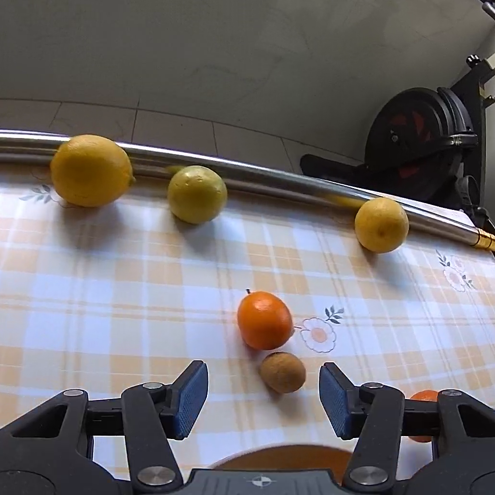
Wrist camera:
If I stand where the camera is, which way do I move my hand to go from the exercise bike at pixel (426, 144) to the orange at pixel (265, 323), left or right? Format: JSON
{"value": "left"}
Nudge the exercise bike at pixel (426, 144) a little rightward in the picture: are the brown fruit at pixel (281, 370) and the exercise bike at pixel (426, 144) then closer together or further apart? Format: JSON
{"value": "further apart"}
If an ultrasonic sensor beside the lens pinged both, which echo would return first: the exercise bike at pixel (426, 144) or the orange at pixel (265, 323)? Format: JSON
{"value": "the orange"}
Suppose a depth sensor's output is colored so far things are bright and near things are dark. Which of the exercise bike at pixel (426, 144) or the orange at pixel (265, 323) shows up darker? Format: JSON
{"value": "the orange"}
